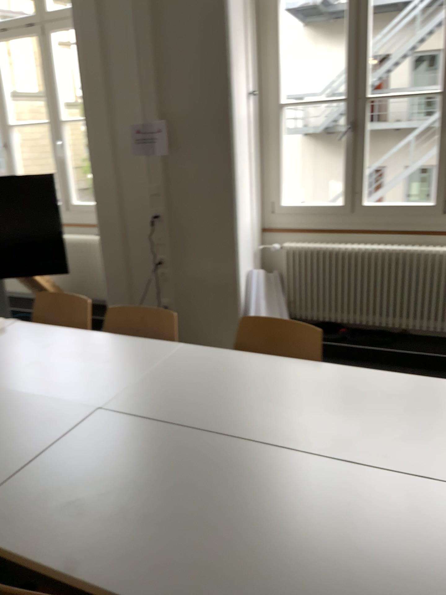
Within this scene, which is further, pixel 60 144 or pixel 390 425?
pixel 60 144

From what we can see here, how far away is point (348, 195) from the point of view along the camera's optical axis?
3729 millimetres

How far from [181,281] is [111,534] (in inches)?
107

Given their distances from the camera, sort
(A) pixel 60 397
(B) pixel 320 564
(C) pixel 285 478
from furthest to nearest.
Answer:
1. (A) pixel 60 397
2. (C) pixel 285 478
3. (B) pixel 320 564

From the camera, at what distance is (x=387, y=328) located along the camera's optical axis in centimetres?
376

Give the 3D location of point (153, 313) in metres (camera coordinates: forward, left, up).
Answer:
(2.51, 0.34, -0.11)

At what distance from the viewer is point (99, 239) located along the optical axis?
13.0 feet

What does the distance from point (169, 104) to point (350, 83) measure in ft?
4.13

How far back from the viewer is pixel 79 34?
11.6 ft

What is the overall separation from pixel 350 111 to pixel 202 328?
189 centimetres

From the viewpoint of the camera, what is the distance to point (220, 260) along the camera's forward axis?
364cm

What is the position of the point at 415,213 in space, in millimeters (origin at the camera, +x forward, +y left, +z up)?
(3584, -1389, 552)

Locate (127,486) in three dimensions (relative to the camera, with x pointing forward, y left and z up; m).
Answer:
(1.32, 0.25, -0.52)

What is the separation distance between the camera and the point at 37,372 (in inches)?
80.0

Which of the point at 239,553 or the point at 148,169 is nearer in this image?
the point at 239,553

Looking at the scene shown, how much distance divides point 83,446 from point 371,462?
0.84m

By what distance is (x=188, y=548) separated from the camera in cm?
111

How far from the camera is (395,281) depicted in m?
3.61

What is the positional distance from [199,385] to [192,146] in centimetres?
210

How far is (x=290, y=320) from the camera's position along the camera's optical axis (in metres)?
2.34

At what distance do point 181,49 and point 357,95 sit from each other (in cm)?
124

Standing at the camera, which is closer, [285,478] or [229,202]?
[285,478]

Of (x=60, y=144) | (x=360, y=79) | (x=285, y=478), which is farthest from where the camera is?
(x=60, y=144)
